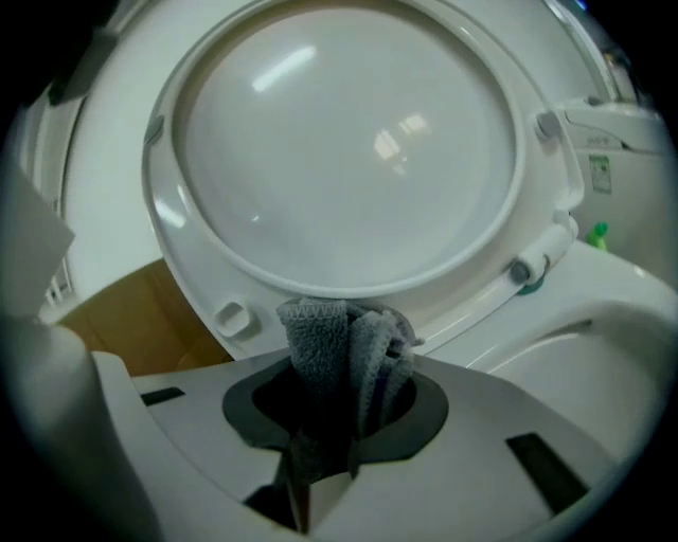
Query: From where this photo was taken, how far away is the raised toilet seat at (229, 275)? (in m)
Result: About 0.109 metres.
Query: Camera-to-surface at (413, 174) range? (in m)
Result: About 0.087 metres.
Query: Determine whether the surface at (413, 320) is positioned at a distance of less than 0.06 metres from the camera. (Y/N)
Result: N.
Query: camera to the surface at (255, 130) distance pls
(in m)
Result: About 0.083 metres.
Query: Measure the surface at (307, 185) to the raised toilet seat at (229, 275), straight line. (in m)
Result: About 0.088 metres.
